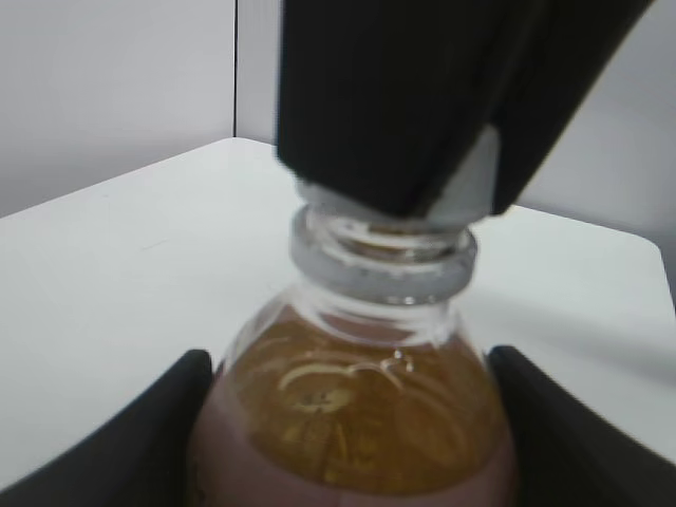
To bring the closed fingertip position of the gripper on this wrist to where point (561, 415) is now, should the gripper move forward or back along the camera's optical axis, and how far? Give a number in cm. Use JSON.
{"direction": "back", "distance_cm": 3.2}

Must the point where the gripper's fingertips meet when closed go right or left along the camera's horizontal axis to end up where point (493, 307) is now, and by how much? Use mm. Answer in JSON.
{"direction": "right", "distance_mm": 115}

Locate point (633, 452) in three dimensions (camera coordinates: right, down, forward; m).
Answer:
(0.044, 0.032, 0.078)

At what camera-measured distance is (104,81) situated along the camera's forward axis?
0.542 metres

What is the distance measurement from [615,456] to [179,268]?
35.6 cm

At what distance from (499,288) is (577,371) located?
94mm

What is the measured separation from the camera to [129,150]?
0.599 m

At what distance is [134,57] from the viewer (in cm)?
56.1

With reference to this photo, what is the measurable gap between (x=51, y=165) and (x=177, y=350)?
0.321m

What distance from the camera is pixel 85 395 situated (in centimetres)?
27.8

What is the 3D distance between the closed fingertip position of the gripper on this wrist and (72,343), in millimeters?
251

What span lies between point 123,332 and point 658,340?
1.216 feet

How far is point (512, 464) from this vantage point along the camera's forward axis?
0.324ft

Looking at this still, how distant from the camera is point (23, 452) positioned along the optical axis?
24.4cm

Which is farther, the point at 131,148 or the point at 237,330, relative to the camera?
the point at 131,148

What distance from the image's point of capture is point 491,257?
1.514ft

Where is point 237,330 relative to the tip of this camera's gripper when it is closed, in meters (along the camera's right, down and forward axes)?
(-0.068, 0.026, 0.218)

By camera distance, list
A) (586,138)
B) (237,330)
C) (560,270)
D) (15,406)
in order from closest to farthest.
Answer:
(15,406)
(237,330)
(560,270)
(586,138)

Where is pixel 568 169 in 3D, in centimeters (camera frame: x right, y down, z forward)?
(23.9, -6.9, 54.1)

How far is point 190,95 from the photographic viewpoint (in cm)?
63.3

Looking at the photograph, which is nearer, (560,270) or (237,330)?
(237,330)

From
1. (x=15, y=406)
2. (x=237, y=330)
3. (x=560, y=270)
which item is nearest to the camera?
(x=15, y=406)

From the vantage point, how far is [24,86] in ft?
1.575

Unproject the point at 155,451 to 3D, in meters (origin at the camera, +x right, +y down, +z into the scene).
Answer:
(-0.030, 0.036, 0.086)

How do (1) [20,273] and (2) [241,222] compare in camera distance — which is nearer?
(1) [20,273]

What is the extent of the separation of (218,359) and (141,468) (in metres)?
0.239

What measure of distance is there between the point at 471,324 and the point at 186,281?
8.20 inches
